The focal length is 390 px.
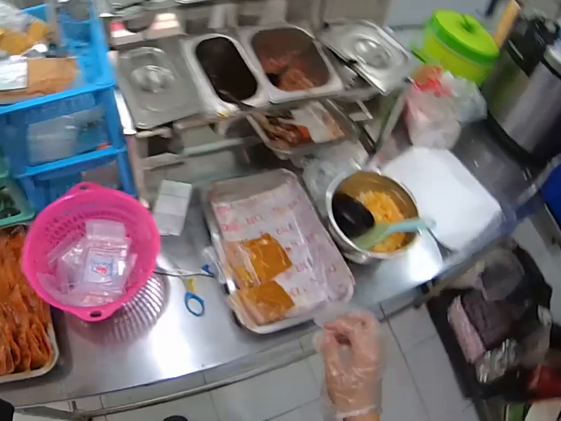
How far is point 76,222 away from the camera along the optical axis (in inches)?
25.03

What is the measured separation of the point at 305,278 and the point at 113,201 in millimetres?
372

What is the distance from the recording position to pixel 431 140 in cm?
98.3

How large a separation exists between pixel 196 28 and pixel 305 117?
12.53 inches

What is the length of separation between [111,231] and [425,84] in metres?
0.789

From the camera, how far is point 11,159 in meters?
0.524

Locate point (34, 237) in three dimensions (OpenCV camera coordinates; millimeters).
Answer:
(-390, 52, 538)

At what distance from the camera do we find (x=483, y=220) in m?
0.858

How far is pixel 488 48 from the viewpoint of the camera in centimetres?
91.5

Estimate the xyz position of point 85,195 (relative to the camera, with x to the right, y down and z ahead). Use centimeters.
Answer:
(-32.1, -2.2, 58.9)

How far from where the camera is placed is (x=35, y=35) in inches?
19.84

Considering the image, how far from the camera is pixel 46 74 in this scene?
0.463m

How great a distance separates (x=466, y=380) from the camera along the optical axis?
4.923 feet

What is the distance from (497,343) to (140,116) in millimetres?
1673

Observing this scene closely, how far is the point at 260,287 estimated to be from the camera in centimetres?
68.3

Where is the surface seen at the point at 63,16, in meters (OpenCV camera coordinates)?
(-0.340, -0.316, 0.504)
